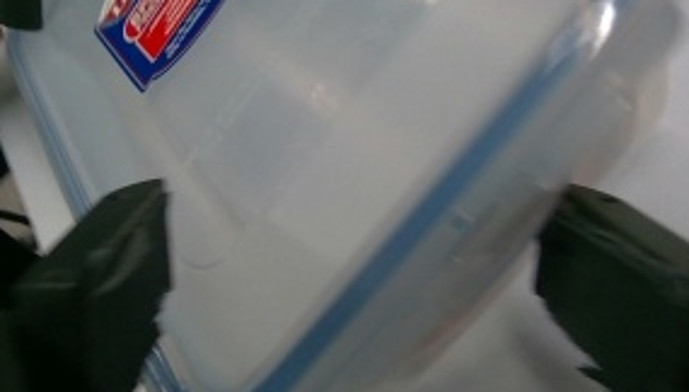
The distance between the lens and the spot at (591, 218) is 84 millimeters.
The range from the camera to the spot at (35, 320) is 62 millimeters.
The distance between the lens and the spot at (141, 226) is 79 millimeters.
